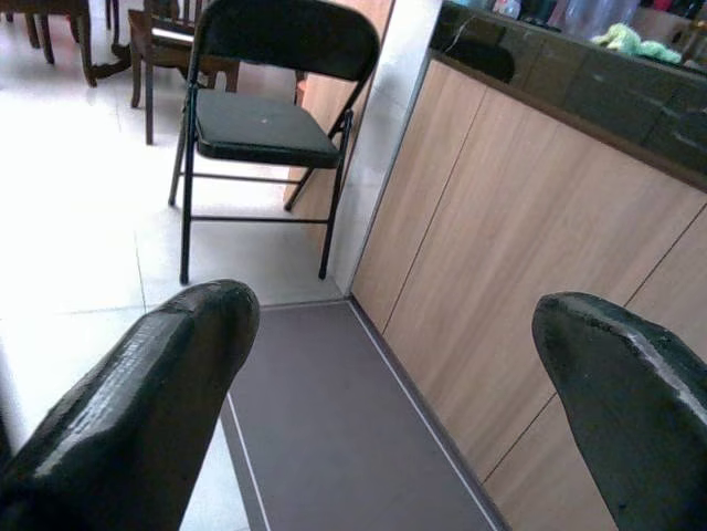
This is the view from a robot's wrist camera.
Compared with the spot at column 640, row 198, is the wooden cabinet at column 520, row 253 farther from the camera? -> yes
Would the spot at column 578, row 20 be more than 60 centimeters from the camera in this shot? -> yes
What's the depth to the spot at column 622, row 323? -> roughly 7.7 centimeters
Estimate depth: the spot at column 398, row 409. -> roughly 111.0 centimeters
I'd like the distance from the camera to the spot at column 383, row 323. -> roughly 133.5 centimeters
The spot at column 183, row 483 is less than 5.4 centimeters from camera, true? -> no
